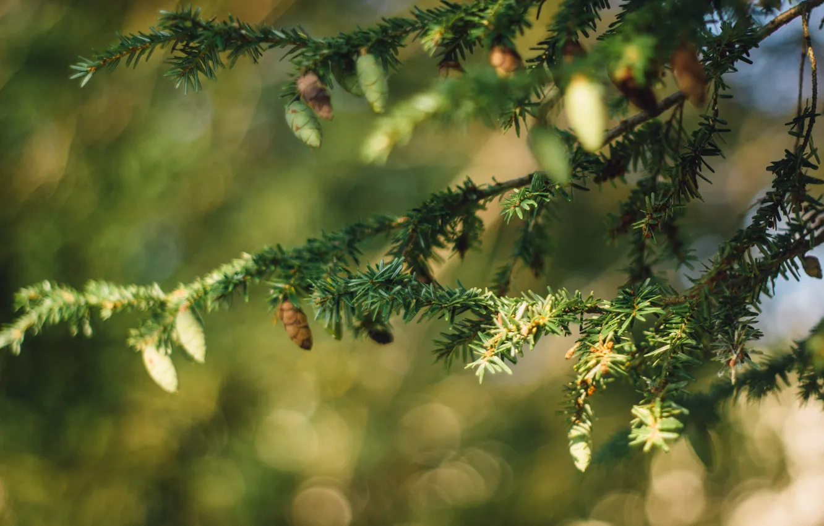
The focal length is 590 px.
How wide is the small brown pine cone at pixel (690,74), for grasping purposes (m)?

0.009 metres

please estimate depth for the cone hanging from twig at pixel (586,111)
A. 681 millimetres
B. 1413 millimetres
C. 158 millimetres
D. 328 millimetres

C

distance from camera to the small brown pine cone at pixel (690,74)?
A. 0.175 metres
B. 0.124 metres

A

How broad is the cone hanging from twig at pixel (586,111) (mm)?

11 millimetres

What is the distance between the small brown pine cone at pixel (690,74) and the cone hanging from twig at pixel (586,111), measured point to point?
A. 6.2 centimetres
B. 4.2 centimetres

B

